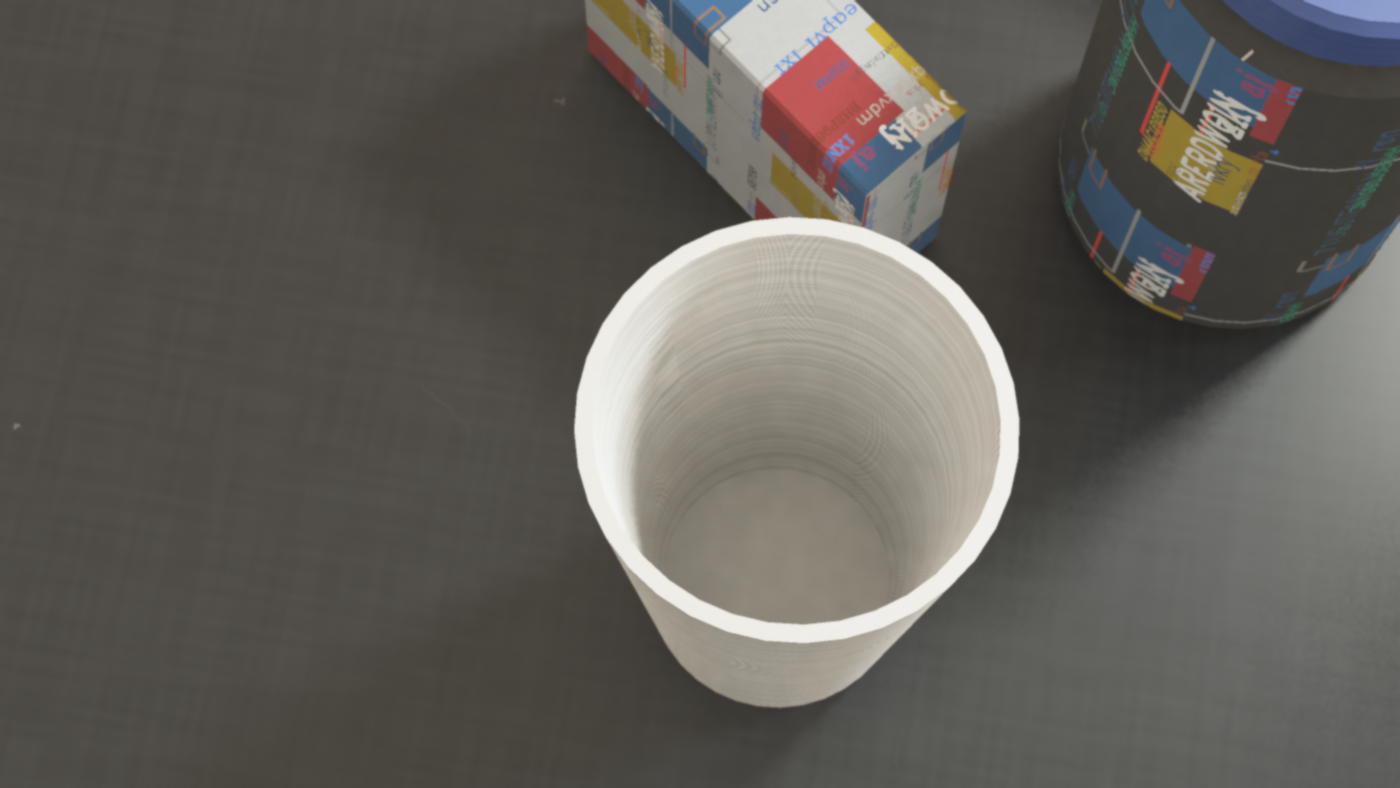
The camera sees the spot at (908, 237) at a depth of 58.2 cm.
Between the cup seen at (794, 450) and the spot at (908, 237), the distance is 5.2 cm.
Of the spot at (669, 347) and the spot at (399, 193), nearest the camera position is the spot at (669, 347).
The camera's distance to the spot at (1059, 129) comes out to 61.0 cm.
